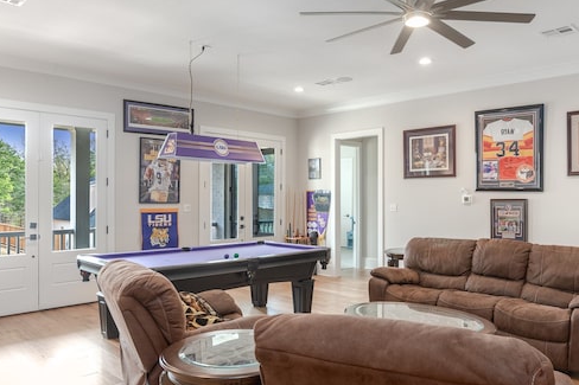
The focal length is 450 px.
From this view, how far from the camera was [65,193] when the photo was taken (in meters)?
5.62

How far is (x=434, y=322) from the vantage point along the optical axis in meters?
3.07

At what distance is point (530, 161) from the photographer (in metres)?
5.28

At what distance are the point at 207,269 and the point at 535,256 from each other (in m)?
2.99

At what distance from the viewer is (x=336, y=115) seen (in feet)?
24.8

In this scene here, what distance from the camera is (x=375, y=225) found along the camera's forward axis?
329 inches

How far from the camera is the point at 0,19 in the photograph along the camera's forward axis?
4004 millimetres

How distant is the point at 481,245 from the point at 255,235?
395cm

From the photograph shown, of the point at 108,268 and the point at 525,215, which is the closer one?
the point at 108,268

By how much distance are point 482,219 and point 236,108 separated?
13.3 feet

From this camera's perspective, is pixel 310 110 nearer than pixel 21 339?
No

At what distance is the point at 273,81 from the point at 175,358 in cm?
439

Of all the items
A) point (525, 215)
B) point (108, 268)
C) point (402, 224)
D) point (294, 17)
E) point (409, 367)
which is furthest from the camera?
point (402, 224)

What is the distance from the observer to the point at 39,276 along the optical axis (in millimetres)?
5389

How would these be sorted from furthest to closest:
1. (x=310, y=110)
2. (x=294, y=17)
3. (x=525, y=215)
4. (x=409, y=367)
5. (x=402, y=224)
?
(x=310, y=110) → (x=402, y=224) → (x=525, y=215) → (x=294, y=17) → (x=409, y=367)

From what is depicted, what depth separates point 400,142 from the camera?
6.64 meters

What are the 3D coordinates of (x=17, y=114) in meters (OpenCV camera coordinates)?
(-3.05, -0.88, 5.24)

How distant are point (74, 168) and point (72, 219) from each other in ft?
2.05

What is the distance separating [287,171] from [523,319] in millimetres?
5100

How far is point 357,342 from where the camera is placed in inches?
52.0

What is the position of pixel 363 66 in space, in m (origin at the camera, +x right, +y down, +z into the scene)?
(0.88, -1.49, 5.28)

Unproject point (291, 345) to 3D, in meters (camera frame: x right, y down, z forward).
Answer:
(0.01, 0.48, 1.43)

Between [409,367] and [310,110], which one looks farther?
[310,110]
